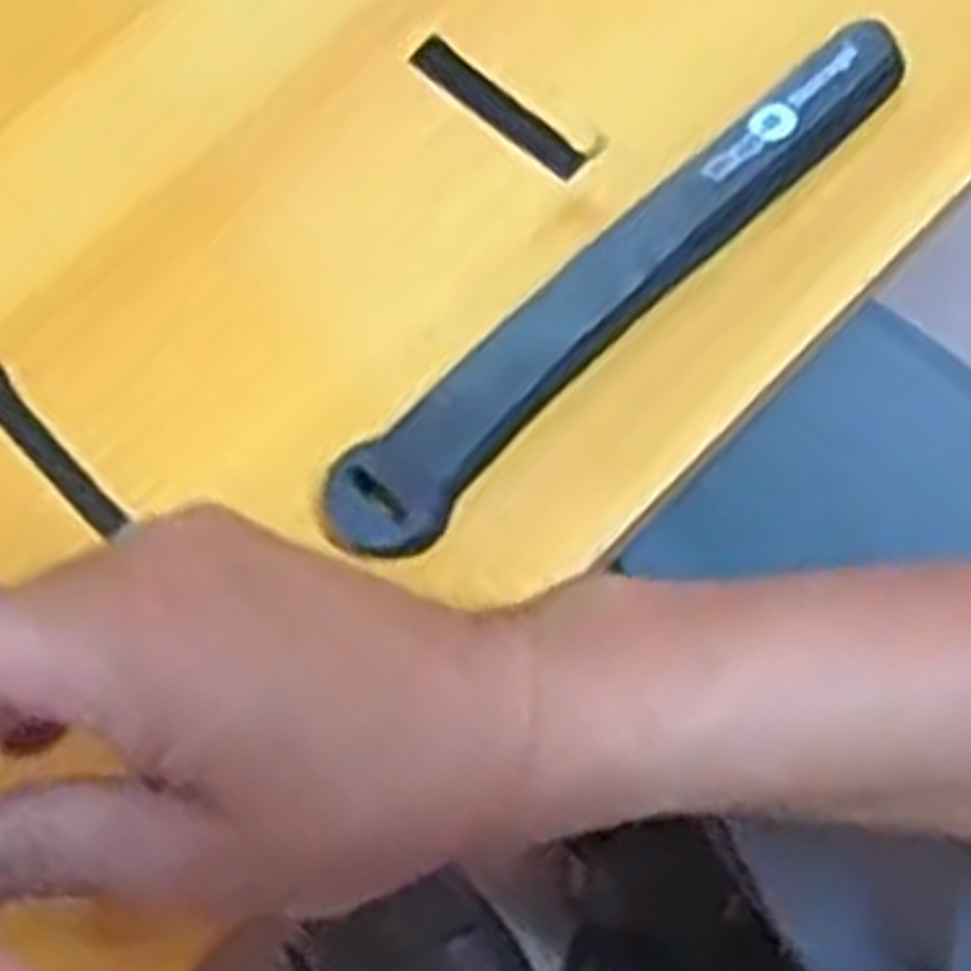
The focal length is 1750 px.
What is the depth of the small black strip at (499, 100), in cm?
50.3
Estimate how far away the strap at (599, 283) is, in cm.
46.5
